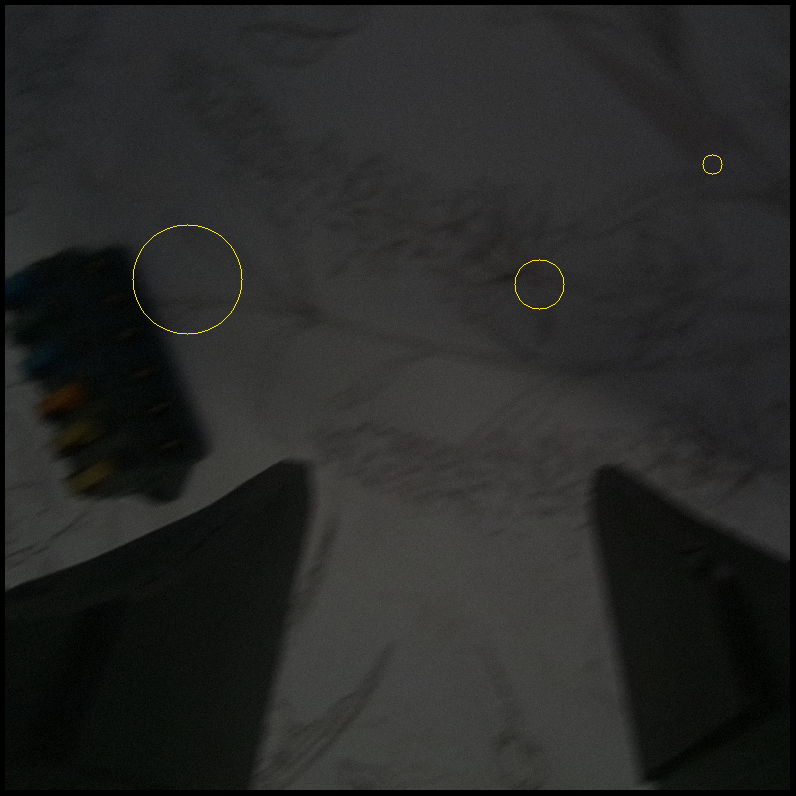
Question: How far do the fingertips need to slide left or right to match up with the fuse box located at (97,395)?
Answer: 0.131 m left

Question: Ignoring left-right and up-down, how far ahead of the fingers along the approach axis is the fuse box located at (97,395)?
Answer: 0.073 m

